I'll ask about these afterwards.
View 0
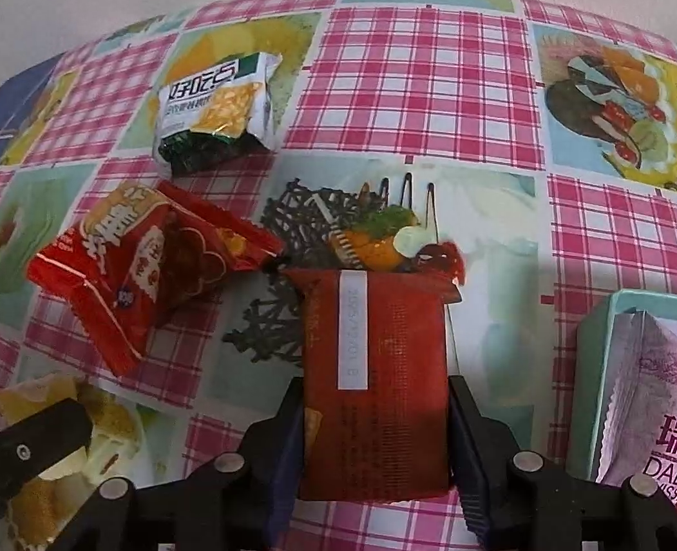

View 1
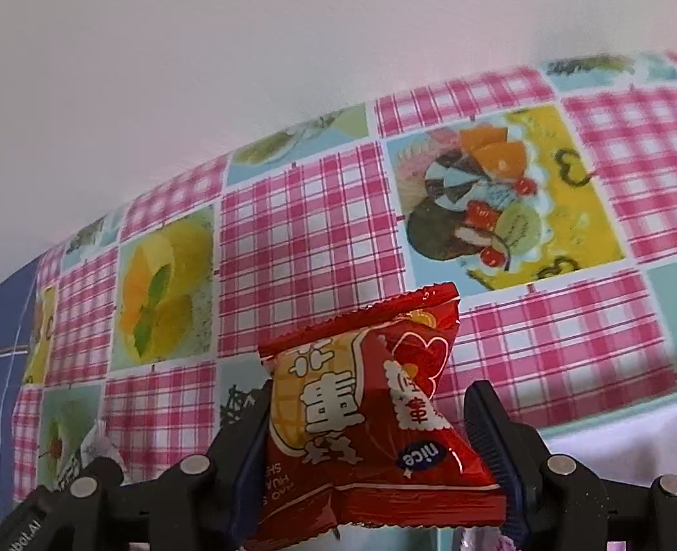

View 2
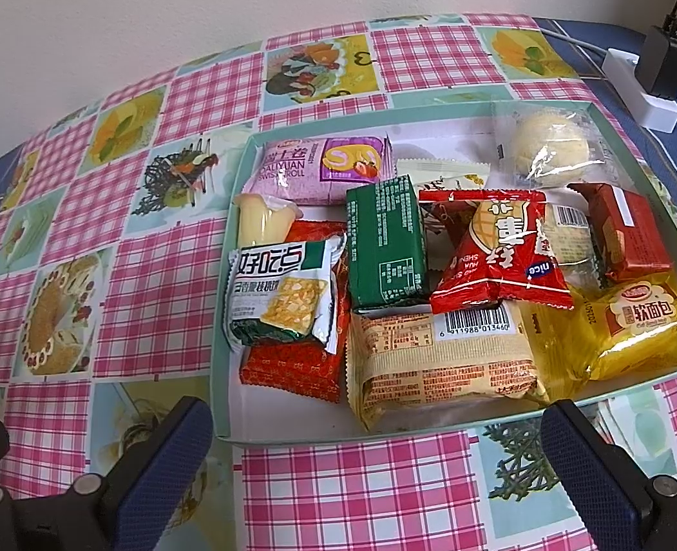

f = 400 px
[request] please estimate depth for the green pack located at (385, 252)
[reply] 204 millimetres
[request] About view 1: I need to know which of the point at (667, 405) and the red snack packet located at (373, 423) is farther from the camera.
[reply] the point at (667, 405)
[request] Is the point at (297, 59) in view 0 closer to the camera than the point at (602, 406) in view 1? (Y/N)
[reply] N
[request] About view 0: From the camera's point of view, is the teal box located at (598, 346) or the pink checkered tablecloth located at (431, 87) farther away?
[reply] the pink checkered tablecloth
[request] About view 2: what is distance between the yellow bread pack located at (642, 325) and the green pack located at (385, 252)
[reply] 137 millimetres
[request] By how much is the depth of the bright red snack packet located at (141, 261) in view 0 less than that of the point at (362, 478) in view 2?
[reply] 74 millimetres
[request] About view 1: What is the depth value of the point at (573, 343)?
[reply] 160 millimetres
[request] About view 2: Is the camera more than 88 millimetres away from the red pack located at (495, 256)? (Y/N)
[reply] Y
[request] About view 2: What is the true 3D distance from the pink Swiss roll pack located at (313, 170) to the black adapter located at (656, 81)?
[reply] 325 millimetres
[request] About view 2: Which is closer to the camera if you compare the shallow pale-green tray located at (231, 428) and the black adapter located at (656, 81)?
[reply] the shallow pale-green tray
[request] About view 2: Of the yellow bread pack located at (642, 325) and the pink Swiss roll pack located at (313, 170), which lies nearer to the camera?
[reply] the yellow bread pack
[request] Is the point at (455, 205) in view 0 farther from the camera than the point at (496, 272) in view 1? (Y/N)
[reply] N
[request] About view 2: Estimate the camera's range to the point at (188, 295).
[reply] 262 millimetres
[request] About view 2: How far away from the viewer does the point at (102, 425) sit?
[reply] 222 millimetres
